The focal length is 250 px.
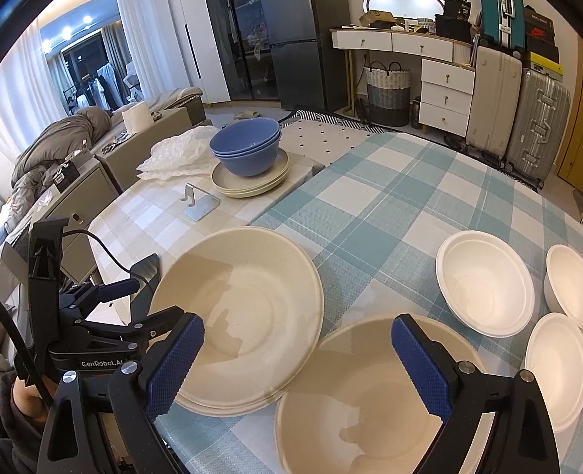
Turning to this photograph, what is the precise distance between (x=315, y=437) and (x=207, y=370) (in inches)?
4.95

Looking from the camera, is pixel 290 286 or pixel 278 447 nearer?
pixel 278 447

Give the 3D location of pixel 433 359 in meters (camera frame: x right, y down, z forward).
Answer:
(0.051, 0.044, 0.069)

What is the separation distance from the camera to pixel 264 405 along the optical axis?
0.564 feet

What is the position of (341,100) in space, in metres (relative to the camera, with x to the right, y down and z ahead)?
(0.434, -1.216, 1.893)

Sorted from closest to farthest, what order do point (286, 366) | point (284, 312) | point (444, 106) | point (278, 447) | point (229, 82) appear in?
point (278, 447) < point (286, 366) < point (284, 312) < point (444, 106) < point (229, 82)

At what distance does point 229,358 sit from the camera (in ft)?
0.730

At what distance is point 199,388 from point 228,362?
0.042 meters

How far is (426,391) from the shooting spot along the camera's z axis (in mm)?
67

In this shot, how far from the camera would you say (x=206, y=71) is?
98.59 inches

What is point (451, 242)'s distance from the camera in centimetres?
24.2

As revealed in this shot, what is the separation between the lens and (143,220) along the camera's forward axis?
618 millimetres

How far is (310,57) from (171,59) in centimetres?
230.3

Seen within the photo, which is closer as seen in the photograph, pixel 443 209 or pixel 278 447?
pixel 278 447

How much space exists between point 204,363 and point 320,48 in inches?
80.07

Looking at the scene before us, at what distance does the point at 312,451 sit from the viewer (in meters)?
0.150

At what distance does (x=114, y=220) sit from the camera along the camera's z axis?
66.2 cm

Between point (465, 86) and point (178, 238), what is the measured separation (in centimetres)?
174.1

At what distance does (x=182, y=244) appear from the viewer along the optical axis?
20.32 inches

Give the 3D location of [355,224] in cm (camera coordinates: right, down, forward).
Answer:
(9.1, -1.8, 34.4)

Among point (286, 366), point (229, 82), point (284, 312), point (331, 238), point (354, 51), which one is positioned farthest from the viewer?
point (229, 82)

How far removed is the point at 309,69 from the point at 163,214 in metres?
1.753

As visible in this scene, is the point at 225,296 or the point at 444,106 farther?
the point at 444,106
